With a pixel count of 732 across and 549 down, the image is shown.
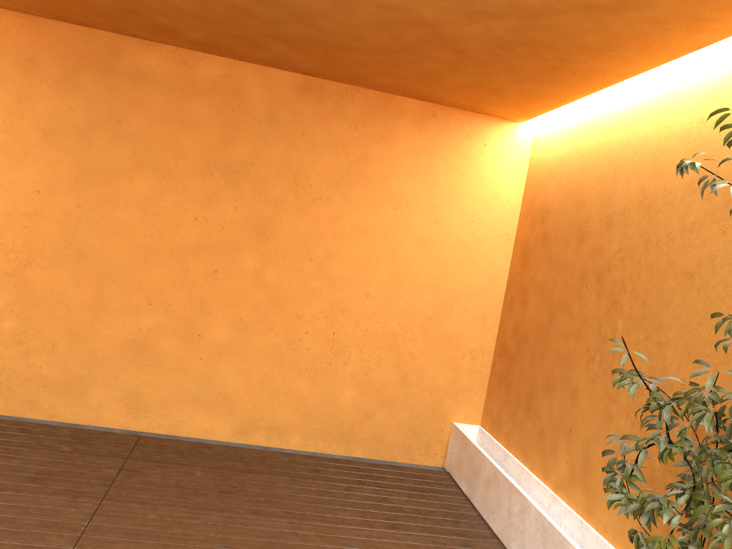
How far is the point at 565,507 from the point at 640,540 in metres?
1.30

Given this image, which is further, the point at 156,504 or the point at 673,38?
the point at 156,504

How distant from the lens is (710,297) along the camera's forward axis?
297 centimetres

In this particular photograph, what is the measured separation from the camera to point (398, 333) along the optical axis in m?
5.29

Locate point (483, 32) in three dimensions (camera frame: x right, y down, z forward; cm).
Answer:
(64, -131, 344)

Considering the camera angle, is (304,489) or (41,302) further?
(41,302)

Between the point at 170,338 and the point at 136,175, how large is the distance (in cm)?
129

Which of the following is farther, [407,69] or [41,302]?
[41,302]

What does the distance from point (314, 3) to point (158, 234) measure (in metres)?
2.31

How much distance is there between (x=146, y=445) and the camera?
4.70 meters

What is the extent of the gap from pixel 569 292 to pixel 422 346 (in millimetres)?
1449

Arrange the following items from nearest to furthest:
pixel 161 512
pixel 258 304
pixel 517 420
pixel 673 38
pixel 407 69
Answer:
pixel 673 38
pixel 161 512
pixel 407 69
pixel 517 420
pixel 258 304

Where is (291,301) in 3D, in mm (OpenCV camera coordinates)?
(-604, 217, 5128)

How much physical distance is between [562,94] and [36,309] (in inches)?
164

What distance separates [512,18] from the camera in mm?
3190

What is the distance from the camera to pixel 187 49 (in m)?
4.87

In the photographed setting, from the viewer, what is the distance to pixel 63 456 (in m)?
4.25

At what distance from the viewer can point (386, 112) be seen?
16.9 feet

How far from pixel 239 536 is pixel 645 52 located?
3434 millimetres

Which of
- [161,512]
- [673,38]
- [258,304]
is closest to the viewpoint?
[673,38]

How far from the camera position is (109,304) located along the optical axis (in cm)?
491

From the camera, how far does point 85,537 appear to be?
3.28 metres

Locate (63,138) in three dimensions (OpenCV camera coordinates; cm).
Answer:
(-227, -102, 477)
